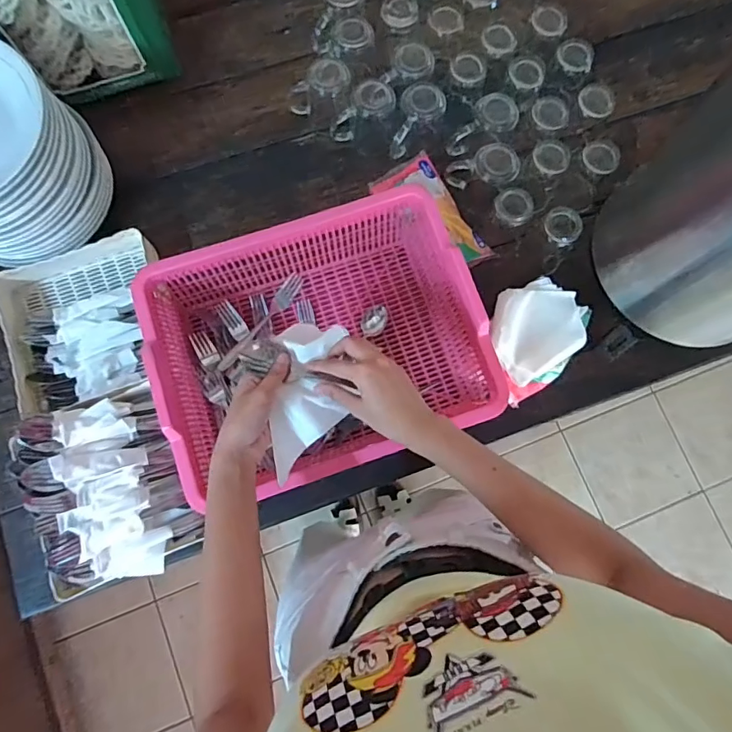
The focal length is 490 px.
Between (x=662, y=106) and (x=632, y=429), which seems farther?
(x=632, y=429)

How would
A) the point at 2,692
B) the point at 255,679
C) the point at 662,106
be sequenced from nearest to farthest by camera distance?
1. the point at 255,679
2. the point at 662,106
3. the point at 2,692

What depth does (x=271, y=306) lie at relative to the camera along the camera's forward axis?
0.68 metres

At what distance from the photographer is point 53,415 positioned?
0.60m

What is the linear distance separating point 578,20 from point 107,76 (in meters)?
0.78

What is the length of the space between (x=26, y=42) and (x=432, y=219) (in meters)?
0.60

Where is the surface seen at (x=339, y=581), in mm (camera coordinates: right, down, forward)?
(-26, 212, 477)

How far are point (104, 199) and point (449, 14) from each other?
565 millimetres

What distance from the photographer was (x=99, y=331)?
66.4 cm

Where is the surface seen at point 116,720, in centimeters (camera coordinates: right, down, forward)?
(-59.8, 85.0, 116.4)

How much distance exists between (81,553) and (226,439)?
10.31 inches

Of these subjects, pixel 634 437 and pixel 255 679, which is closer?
pixel 255 679

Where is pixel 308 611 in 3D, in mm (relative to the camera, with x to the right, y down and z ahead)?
(-57, 244, 483)

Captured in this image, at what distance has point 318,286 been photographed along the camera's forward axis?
2.281ft

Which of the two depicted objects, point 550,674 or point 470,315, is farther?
point 470,315

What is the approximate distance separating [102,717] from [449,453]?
1244mm

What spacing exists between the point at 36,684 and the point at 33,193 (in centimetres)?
100.1

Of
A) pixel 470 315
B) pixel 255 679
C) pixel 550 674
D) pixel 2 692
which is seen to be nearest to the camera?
pixel 550 674

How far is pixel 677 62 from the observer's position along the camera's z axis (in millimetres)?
776

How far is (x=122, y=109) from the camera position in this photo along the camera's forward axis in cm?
73.3

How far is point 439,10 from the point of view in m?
0.71

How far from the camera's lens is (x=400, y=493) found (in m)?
1.28

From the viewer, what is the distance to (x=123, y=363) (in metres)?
0.67
